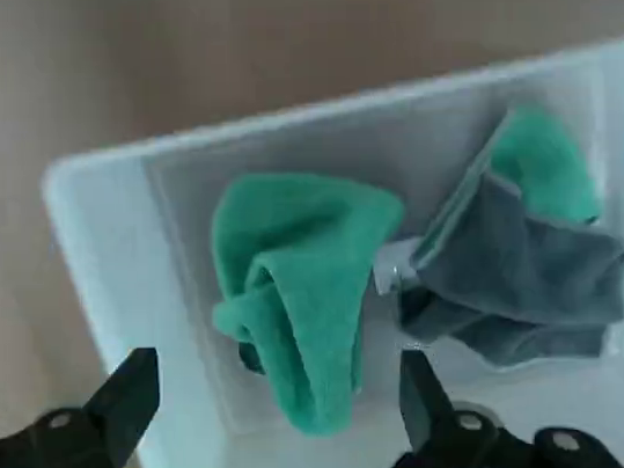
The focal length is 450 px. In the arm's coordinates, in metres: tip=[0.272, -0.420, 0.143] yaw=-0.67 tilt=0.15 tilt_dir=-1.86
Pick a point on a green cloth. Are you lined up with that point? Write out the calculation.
Green cloth: at (303, 289)
Where the gripper would land: (283, 259)
Error right in the image ≈ 0.011 m
Error up in the image ≈ -0.016 m
Image right, in the arm's axes = (cos(yaw), sin(yaw)) = (cos(-0.67), sin(-0.67)) = (0.784, -0.621)
Image up, in the arm's axes = (-sin(yaw), cos(yaw)) = (0.621, 0.784)
Move = error right * image right + error up * image up = 0.011 * (0.784, -0.621) + (-0.016) * (0.621, 0.784) = (-0.001, -0.019) m
New position = tip + move = (0.272, -0.420) + (-0.001, -0.019) = (0.271, -0.439) m
Length of the move = sqrt((-0.001)^2 + (-0.019)^2) = 0.019 m
Lined up (within 0.02 m)? 0.019 < 0.02, so yes
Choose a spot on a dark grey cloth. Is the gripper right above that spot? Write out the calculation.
Dark grey cloth: at (525, 276)
Where the gripper would land: (283, 259)
Error right in the image ≈ 0.140 m
Error up in the image ≈ -0.016 m
Image right, in the arm's axes = (cos(yaw), sin(yaw)) = (cos(-0.67), sin(-0.67)) = (0.784, -0.621)
Image up, in the arm's axes = (-sin(yaw), cos(yaw)) = (0.621, 0.784)
Move = error right * image right + error up * image up = 0.140 * (0.784, -0.621) + (-0.016) * (0.621, 0.784) = (0.100, -0.099) m
New position = tip + move = (0.272, -0.420) + (0.100, -0.099) = (0.372, -0.519) m
Length of the move = sqrt(0.100^2 + (-0.099)^2) = 0.141 m
Lined up (within 0.02 m)? 0.141 >= 0.02, so no
